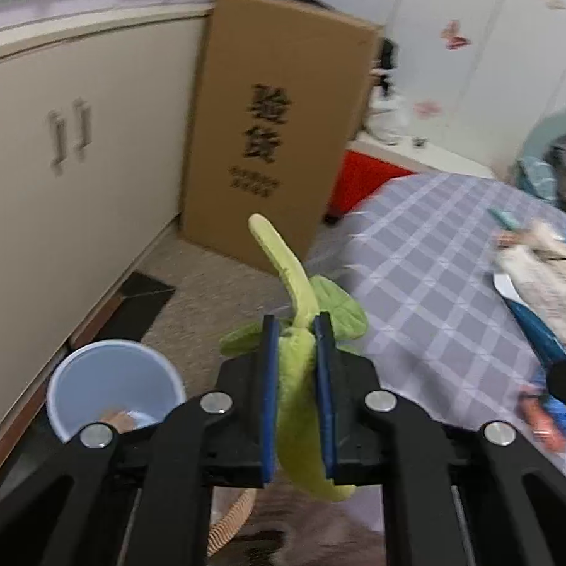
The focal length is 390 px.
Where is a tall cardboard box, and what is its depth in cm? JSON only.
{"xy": [283, 82], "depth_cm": 96.4}
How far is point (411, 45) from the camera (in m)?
1.453
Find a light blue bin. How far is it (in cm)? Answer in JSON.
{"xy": [112, 375], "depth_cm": 69.3}
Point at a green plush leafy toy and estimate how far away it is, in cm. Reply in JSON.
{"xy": [297, 440], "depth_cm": 9.5}
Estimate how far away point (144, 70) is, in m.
0.773
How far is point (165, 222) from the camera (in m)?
1.226
